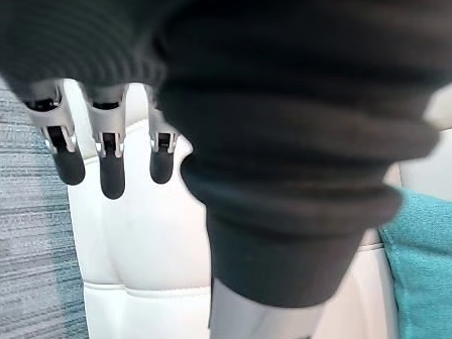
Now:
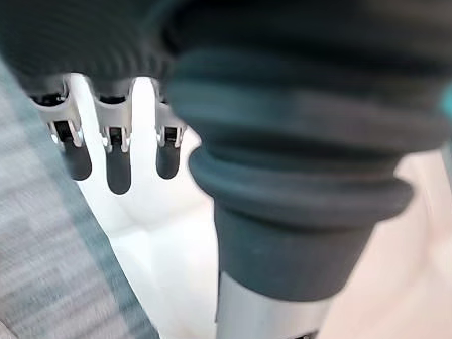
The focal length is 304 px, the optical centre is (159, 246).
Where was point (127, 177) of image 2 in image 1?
moved
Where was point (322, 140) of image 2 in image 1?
on the gripper
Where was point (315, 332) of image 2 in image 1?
on the gripper
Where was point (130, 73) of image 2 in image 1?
on the gripper
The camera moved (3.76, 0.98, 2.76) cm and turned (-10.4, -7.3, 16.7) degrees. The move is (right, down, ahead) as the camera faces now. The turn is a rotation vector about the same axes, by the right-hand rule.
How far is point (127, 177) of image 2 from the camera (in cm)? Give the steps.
In image 1: it moved, so can't triangulate
Depth by eye: about 18.3 cm
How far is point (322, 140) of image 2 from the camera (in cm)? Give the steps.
In image 1: it moves with the camera, so can't triangulate
Depth by eye: about 4.9 cm
